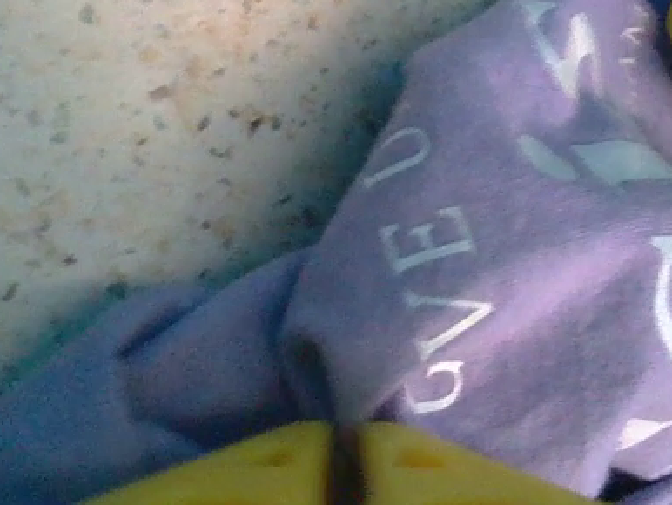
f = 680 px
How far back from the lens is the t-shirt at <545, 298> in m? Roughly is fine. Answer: 0.10
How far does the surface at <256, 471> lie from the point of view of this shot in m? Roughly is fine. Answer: 0.08
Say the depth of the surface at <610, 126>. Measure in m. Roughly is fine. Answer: 0.12
